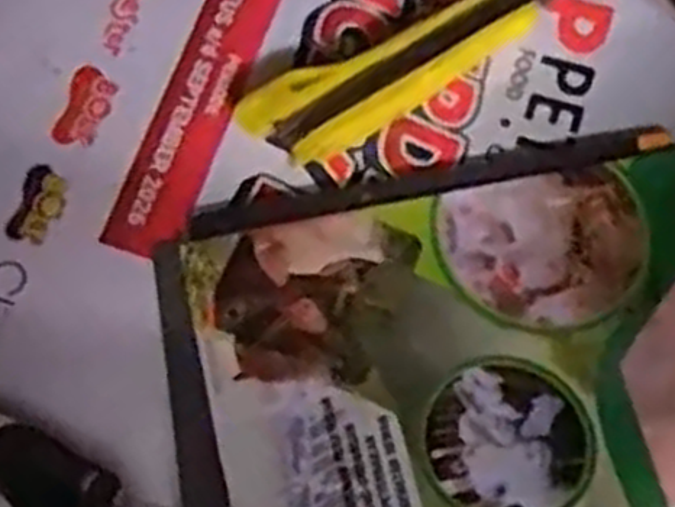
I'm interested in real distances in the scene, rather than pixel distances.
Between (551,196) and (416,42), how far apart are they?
8.8 cm

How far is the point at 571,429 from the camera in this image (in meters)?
0.425

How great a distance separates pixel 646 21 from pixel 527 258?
0.434 ft

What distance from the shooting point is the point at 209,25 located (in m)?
0.497

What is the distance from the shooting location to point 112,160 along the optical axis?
18.42 inches

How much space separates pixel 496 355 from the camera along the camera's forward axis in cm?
43.5

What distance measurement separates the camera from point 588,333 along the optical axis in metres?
0.443

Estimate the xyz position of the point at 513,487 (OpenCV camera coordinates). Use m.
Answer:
(0.065, 0.087, 0.411)

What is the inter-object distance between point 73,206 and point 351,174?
118 millimetres

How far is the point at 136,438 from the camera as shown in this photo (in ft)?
1.360

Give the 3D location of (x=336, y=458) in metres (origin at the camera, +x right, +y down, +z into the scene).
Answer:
(0.000, 0.077, 0.412)

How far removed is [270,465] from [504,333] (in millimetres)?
107

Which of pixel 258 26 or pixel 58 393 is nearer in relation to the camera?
pixel 58 393

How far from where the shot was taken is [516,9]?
1.644 feet

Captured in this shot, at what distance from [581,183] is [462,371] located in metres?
0.102

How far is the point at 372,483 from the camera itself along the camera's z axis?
16.11 inches

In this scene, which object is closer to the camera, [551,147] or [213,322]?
[213,322]

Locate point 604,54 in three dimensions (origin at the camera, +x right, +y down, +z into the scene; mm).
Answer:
(117, -87, 506)

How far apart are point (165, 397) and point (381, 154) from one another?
0.142 meters

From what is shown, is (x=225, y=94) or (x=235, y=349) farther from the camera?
(x=225, y=94)

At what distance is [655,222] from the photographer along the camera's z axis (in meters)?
0.467
